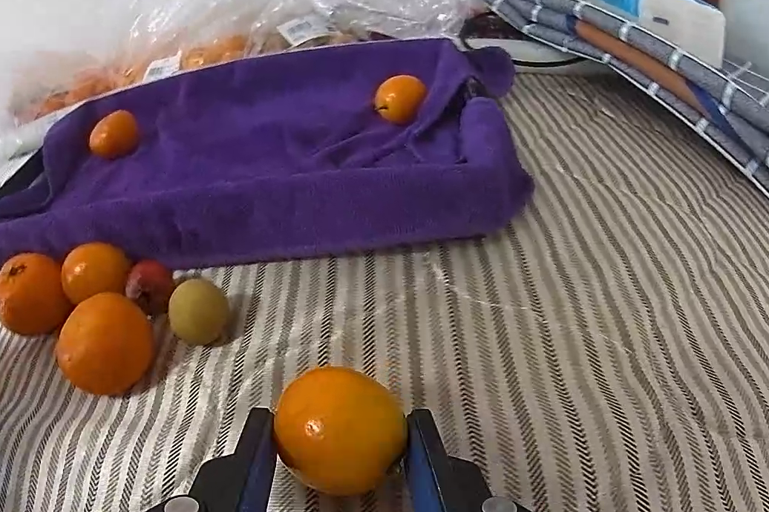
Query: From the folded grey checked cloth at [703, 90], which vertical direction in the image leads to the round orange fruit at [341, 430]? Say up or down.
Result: Down
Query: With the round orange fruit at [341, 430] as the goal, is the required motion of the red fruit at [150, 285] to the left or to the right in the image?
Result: Right
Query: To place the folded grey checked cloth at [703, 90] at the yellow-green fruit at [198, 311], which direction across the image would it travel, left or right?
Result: Left
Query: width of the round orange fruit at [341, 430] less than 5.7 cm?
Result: Yes
